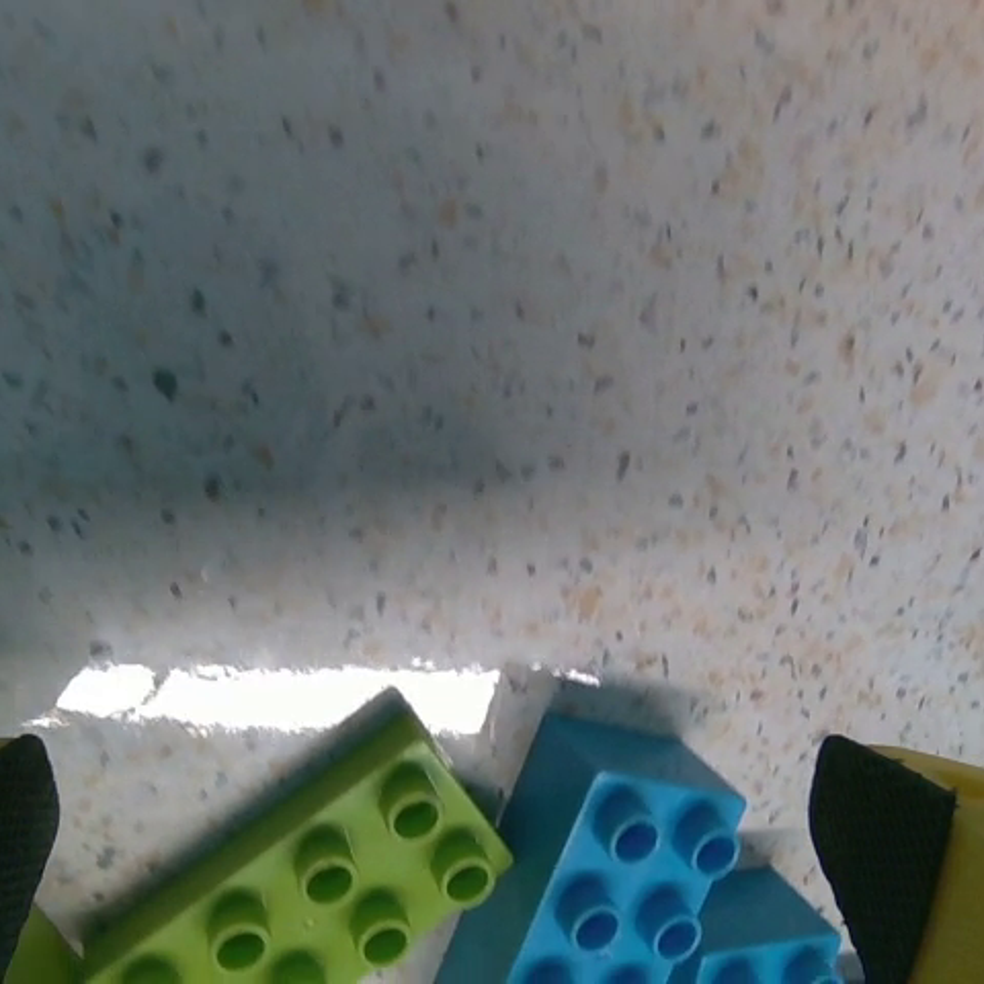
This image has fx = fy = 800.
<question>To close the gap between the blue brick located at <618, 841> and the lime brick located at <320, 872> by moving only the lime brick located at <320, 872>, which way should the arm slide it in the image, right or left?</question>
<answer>right</answer>
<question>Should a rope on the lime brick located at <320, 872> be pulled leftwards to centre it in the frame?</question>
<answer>no</answer>
